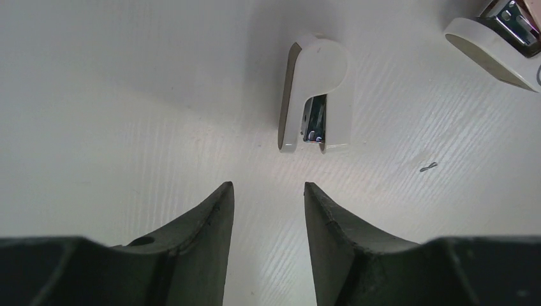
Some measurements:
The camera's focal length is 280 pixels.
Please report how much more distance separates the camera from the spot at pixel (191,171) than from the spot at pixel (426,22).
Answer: about 4 centimeters
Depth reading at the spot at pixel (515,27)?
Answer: about 13 centimeters
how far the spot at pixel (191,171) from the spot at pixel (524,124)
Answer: about 22 centimeters
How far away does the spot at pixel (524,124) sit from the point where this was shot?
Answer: about 18 centimeters
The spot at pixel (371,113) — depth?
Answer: about 17 centimeters
